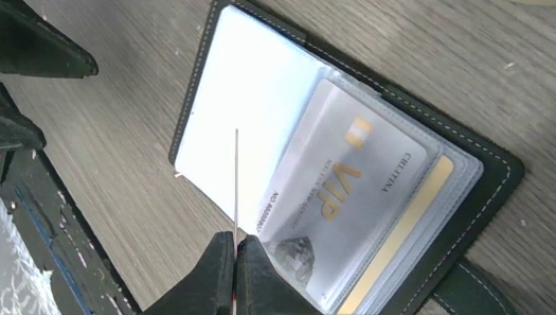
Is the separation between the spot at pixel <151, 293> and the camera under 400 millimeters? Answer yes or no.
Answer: yes
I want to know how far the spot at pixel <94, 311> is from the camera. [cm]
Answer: 36.6
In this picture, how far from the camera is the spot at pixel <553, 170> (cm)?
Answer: 15.4
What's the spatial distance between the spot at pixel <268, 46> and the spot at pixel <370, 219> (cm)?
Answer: 8.8
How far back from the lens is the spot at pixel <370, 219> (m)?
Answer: 0.183
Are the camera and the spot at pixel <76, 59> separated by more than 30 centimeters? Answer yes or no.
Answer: no
